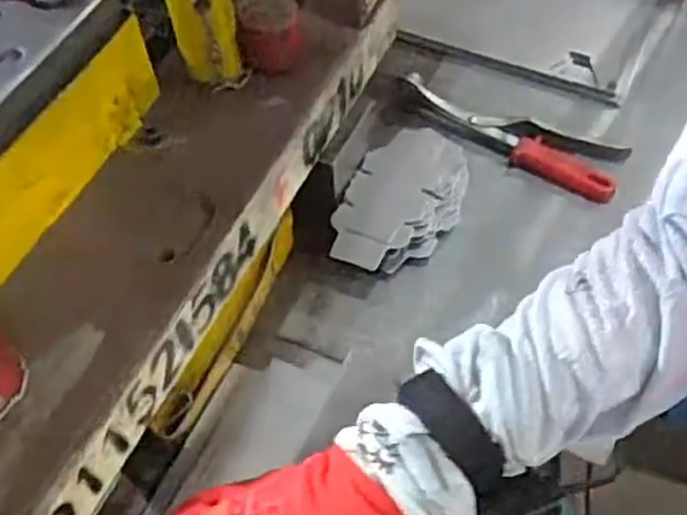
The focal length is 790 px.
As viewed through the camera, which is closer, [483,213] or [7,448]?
[7,448]

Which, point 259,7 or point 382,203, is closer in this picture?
point 259,7

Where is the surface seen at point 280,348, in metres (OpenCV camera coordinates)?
(-0.044, 0.068, 0.591)

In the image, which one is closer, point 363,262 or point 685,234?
point 685,234

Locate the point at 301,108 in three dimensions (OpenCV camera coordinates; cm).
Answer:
(-2.6, -10.2, 56.2)

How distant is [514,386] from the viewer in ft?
1.174

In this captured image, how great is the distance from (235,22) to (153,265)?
0.563 feet

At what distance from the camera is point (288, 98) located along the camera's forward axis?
0.554 metres

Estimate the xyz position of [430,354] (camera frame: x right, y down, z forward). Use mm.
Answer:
(46, 50, 400)

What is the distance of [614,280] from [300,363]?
10.70 inches

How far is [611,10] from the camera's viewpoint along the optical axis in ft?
2.607

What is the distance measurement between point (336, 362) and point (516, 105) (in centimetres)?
30.8

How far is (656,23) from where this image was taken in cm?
79.3

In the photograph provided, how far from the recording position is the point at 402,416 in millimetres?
367

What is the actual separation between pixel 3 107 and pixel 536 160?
420mm

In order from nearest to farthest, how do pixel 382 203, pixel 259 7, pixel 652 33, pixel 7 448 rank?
pixel 7 448 < pixel 259 7 < pixel 382 203 < pixel 652 33

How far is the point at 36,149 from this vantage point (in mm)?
467

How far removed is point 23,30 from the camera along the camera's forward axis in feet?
1.531

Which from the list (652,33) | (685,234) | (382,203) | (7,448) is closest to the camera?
(685,234)

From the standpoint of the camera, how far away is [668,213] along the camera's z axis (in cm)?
35.8

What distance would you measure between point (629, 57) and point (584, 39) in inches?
1.92

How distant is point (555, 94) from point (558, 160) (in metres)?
0.094

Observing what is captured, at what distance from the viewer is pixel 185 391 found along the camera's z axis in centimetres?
52.8
